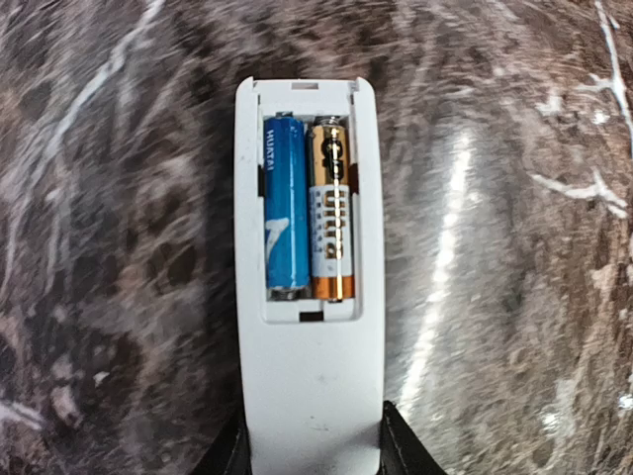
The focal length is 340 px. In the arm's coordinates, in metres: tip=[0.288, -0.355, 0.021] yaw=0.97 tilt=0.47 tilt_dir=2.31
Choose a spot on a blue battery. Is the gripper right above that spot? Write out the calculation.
Blue battery: at (284, 138)
Where the gripper would land: (316, 418)
Offset right in the image ~ -0.008 m
Offset up in the image ~ 0.078 m
Image right, in the arm's axes = (cos(yaw), sin(yaw)) = (cos(0.97), sin(0.97)) = (0.565, 0.825)
Image up, in the arm's axes = (-sin(yaw), cos(yaw)) = (-0.825, 0.565)
Move = offset right * image right + offset up * image up = -0.008 * (0.565, 0.825) + 0.078 * (-0.825, 0.565) = (-0.069, 0.037) m
New position = tip + move = (0.288, -0.355) + (-0.069, 0.037) = (0.219, -0.318) m
Length of the move = sqrt((-0.069)**2 + 0.037**2) = 0.078 m
Lined up (within 0.02 m)? 0.078 >= 0.02, so no
